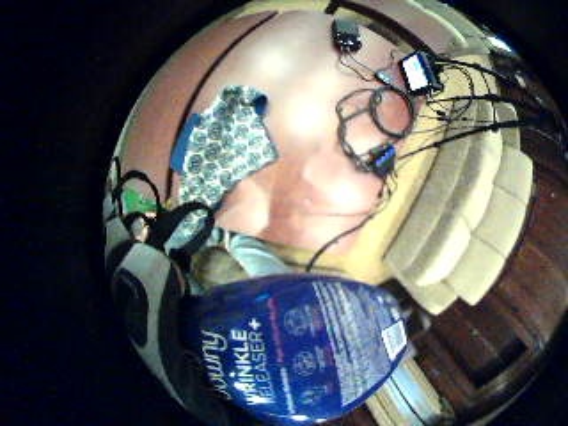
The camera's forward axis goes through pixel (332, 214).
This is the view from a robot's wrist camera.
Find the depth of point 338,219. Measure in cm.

38.0

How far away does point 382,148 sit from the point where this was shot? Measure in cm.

34.2

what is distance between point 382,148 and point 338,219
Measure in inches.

8.8

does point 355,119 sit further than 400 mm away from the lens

No.

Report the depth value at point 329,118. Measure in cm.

28.8

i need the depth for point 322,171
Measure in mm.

328

